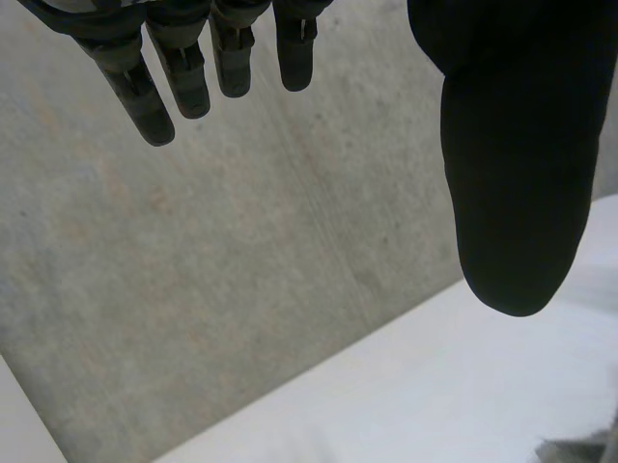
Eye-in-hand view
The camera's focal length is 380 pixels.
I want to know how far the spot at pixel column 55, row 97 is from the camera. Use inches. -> 23.7 in
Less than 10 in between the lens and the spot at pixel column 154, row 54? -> No
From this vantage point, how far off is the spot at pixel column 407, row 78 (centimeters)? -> 75.7 cm
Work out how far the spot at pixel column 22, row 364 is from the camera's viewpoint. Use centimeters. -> 60.3 cm
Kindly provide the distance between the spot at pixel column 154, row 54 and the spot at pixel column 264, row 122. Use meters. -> 0.212 m
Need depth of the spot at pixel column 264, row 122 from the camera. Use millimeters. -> 688 mm
